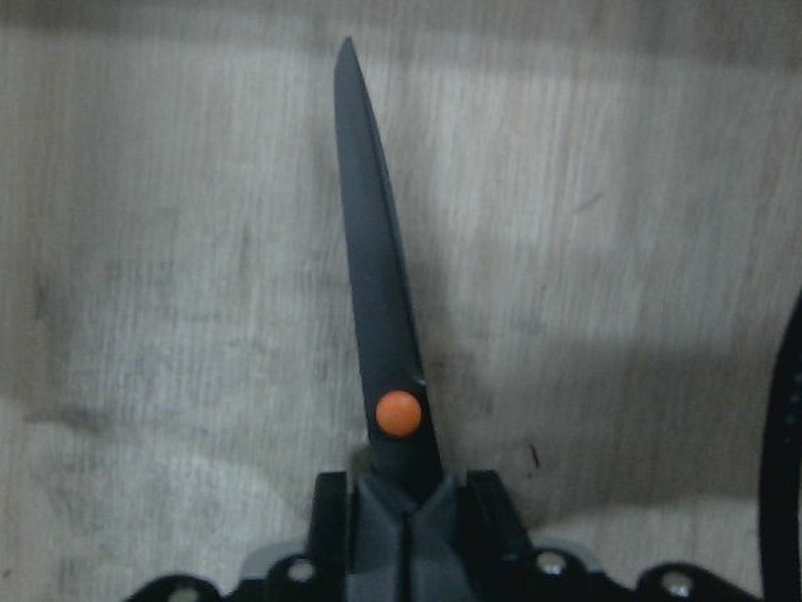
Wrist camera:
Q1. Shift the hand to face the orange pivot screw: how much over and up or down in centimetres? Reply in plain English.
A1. Relative to where the gripper currently aims, the orange pivot screw lies 0.3 cm to the left and 2.9 cm up.

